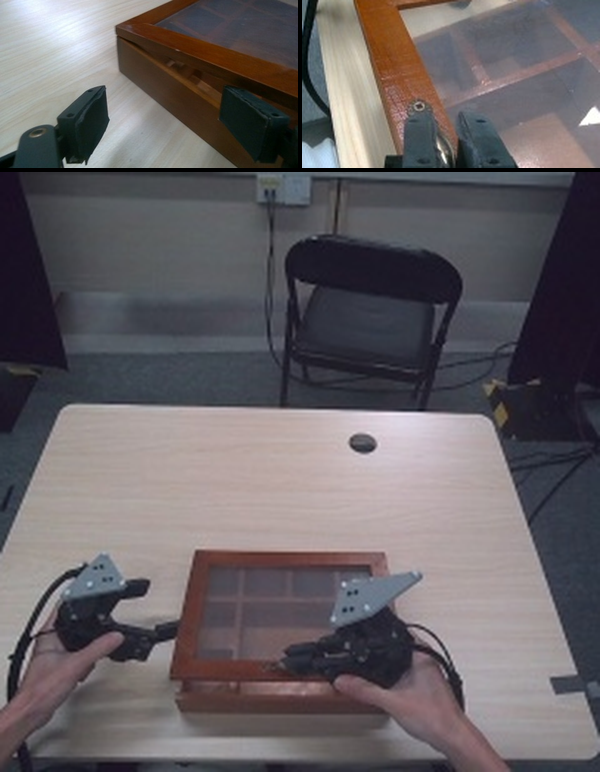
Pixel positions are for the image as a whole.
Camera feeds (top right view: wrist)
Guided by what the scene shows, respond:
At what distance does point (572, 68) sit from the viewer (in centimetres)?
20.0

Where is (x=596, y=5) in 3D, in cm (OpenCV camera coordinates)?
(9.5, -5.1, 23.1)

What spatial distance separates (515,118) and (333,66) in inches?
8.25

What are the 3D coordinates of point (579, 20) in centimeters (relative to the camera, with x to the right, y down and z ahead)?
(8.2, -4.0, 22.2)

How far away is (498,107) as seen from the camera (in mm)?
179

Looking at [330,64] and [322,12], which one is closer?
[330,64]

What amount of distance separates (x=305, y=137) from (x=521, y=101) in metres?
0.360

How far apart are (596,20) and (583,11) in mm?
10

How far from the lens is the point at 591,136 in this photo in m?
0.172

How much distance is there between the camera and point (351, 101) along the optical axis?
11.12 inches

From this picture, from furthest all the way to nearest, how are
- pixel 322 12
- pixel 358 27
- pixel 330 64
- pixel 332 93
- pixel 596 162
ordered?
pixel 322 12 > pixel 358 27 > pixel 330 64 > pixel 332 93 > pixel 596 162

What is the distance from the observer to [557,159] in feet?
0.523

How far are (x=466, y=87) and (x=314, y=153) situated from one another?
240 mm

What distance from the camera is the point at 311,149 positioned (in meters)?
0.352

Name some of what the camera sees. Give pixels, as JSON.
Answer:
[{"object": "small metal clasp", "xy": [444, 158]}]

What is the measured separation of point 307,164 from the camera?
1.067 feet

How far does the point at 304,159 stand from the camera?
332 mm

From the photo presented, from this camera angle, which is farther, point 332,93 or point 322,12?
point 322,12
